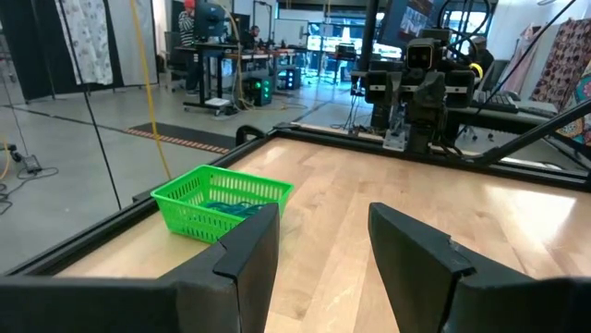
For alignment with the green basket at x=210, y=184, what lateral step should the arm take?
Roughly 6 inches left.

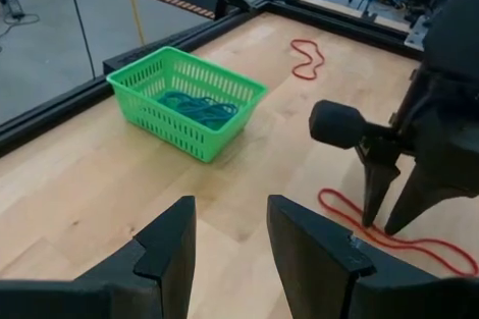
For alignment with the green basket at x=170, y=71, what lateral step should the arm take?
Roughly 2 inches left.

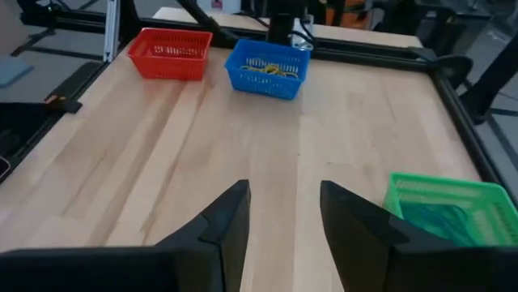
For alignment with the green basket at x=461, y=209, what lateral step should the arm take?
Roughly 11 inches right.

